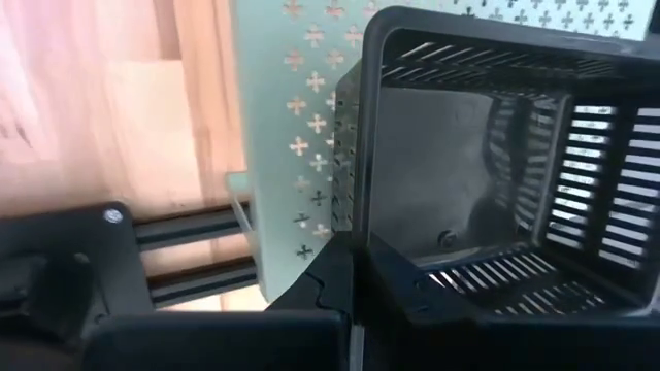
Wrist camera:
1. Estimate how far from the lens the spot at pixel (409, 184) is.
170mm
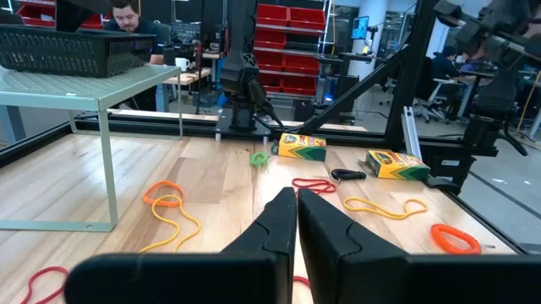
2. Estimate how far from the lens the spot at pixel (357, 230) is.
69mm
